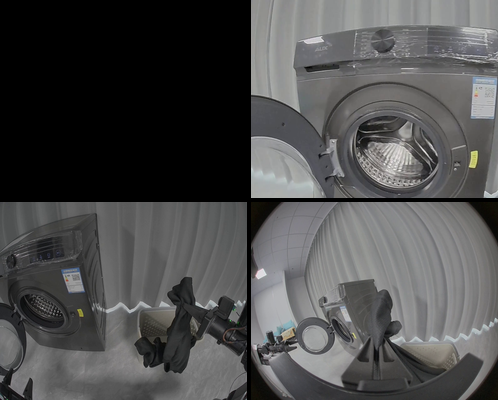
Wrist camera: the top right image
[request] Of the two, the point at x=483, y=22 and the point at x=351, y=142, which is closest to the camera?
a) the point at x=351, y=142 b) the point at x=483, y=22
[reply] a) the point at x=351, y=142
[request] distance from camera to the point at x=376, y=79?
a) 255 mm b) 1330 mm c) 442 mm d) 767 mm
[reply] c) 442 mm
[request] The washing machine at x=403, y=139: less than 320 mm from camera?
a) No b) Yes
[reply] a) No
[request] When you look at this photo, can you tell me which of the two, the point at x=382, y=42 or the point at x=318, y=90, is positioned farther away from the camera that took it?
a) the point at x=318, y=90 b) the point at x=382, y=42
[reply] a) the point at x=318, y=90
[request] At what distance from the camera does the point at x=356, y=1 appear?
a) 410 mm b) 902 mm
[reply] b) 902 mm
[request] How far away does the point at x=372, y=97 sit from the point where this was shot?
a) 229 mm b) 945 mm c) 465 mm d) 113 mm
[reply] c) 465 mm
